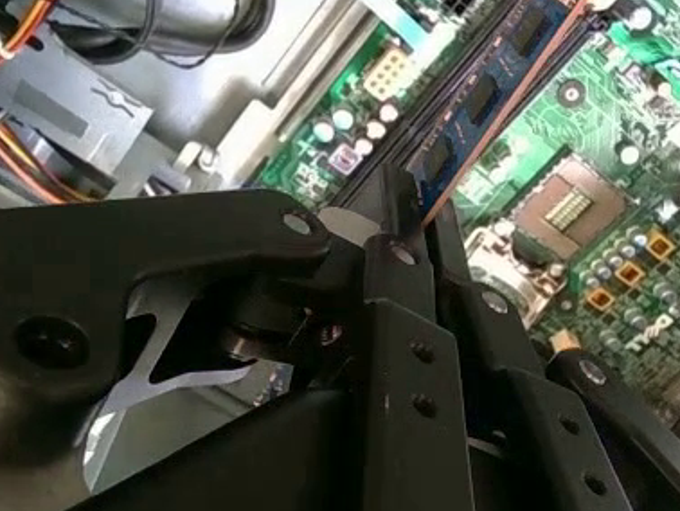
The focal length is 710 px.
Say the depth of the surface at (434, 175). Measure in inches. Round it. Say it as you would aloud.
Six inches.

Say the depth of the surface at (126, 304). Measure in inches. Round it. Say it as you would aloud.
Three inches.

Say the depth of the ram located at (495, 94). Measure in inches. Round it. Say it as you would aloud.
Five inches.

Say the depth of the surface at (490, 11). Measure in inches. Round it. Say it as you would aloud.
Eleven inches.

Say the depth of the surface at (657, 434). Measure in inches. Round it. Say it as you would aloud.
Four inches.

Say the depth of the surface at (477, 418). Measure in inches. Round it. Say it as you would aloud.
Four inches.

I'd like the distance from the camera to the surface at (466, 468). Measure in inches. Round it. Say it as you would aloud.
Three inches.

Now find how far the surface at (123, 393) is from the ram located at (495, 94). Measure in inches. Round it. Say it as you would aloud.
Four inches.

